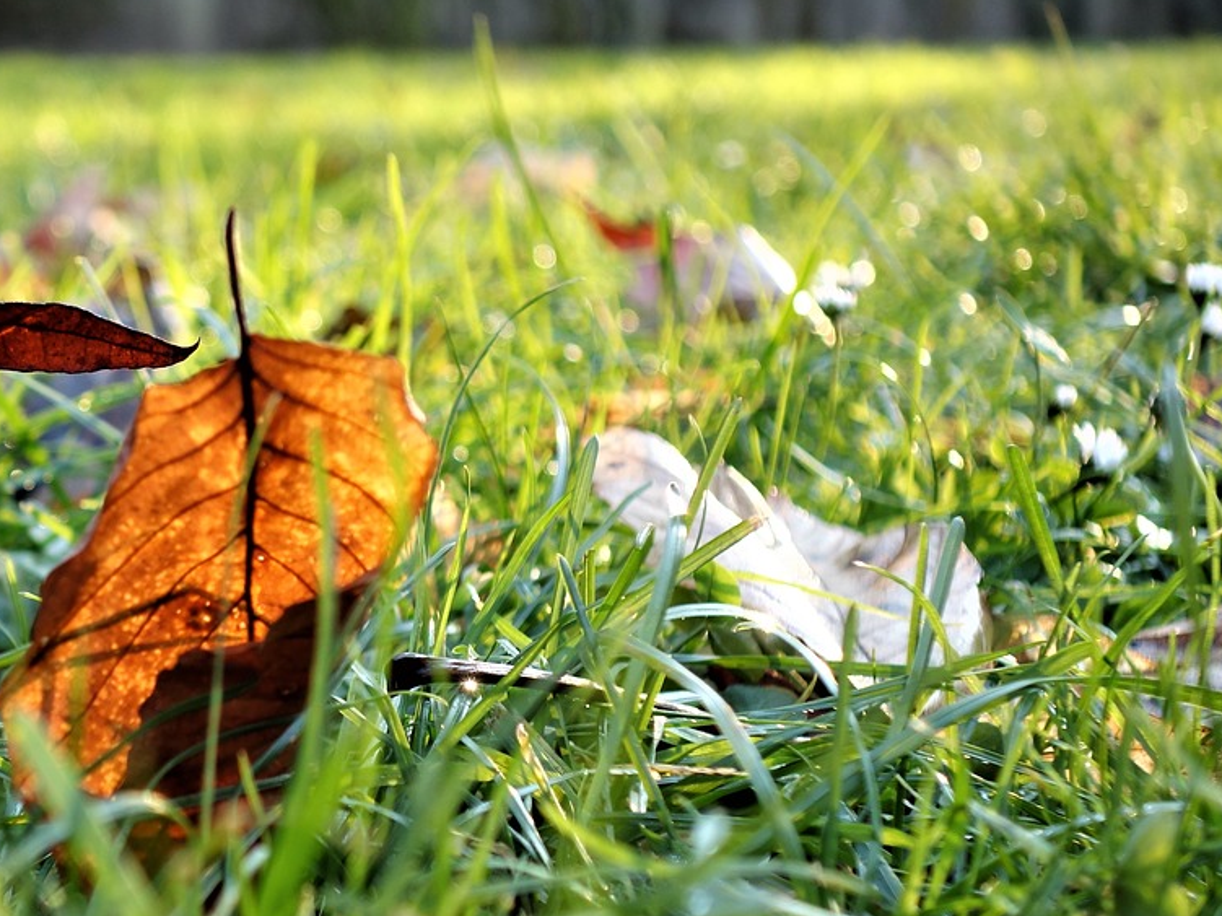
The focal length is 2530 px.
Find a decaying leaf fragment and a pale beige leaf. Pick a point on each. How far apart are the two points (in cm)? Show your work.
Decaying leaf fragment: pixel (220, 562), depth ≈ 39.1 cm
Pale beige leaf: pixel (796, 555), depth ≈ 46.0 cm
Offset in the image plane ≈ 10.4 cm
Depth offset = 46.0 - 39.1 = 6.9 cm
Total distance = √(offset in the image plane² + depth offset²) = √(10.4² + 6.9²) = 12.5 cm
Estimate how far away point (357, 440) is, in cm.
38.8
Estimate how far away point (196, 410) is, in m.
0.38
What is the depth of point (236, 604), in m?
0.39
